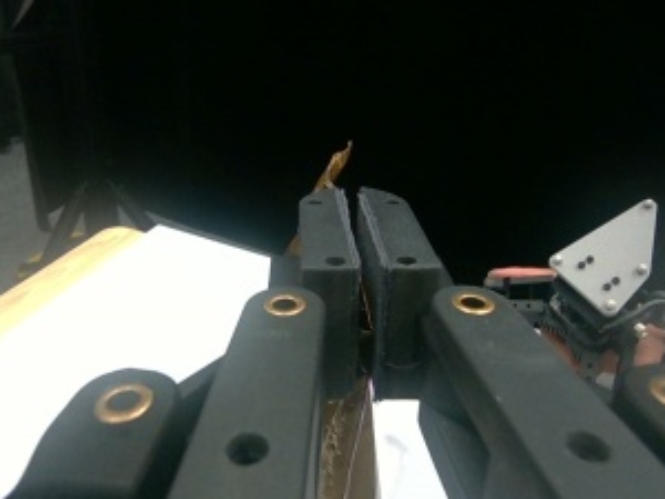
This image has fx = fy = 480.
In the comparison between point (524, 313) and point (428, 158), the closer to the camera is point (524, 313).
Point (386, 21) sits 44 in from the camera.
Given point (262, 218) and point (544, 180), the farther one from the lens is point (262, 218).
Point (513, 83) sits 42 in from the camera.
